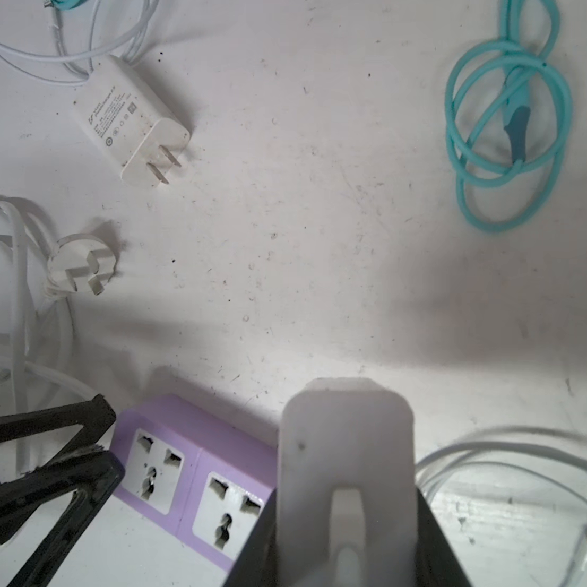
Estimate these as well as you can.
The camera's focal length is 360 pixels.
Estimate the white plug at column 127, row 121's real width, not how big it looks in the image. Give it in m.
Probably around 0.045 m.
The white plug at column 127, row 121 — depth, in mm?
It's about 207 mm away.
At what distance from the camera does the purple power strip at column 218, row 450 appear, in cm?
18.8 cm or so.
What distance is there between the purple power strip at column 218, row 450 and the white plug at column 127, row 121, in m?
I get 0.182 m.
